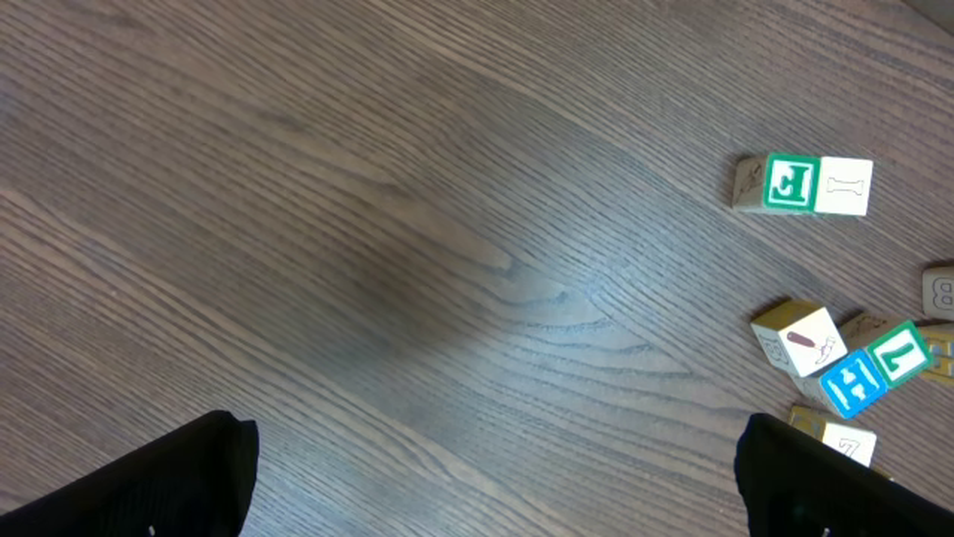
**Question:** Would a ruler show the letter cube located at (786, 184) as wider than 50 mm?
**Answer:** No.

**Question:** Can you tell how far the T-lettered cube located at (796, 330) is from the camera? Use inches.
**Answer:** About 10.6 in.

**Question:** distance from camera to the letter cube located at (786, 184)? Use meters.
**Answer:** About 0.263 m.

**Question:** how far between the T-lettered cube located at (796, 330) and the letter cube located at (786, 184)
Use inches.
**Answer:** About 3.2 in.

